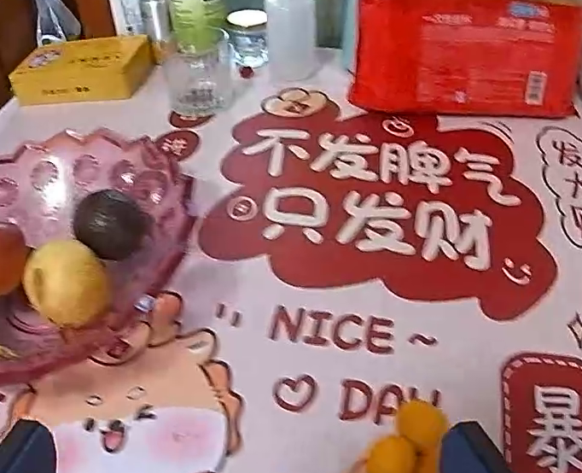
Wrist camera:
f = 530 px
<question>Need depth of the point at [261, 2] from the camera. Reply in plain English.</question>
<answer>About 71.3 centimeters.</answer>
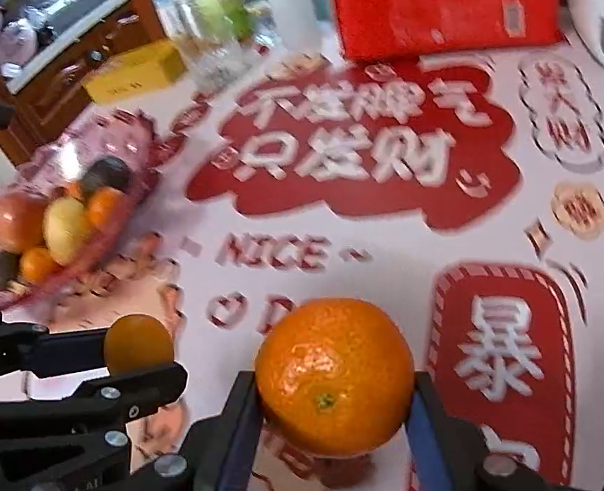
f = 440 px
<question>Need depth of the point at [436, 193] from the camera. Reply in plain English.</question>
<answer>About 33.8 centimeters.</answer>
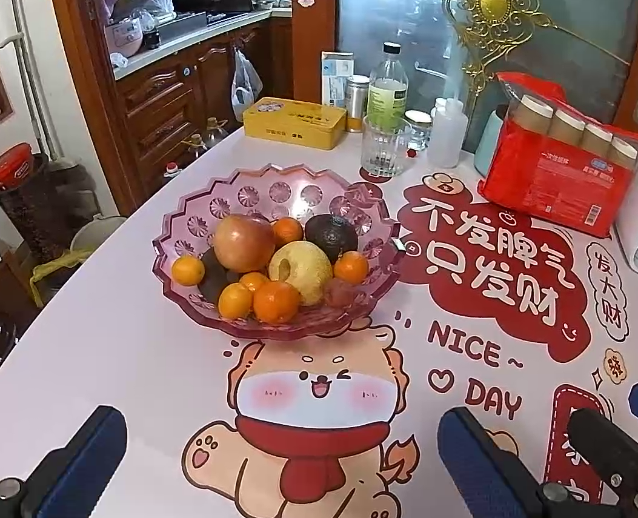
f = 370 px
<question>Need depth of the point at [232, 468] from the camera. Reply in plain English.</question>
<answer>About 29.0 centimeters.</answer>
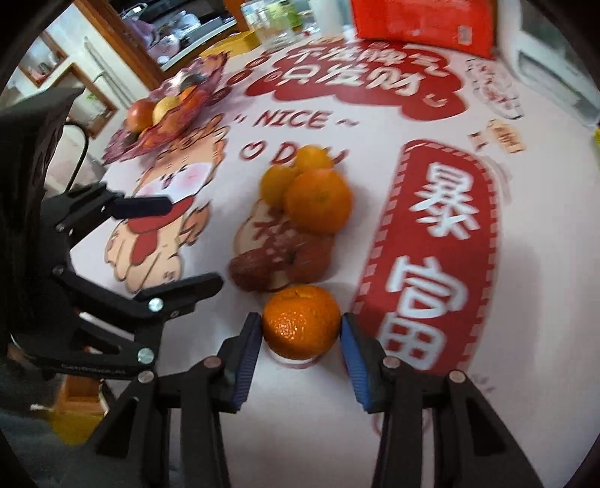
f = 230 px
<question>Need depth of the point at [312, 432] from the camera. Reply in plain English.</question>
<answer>About 12.2 centimeters.</answer>
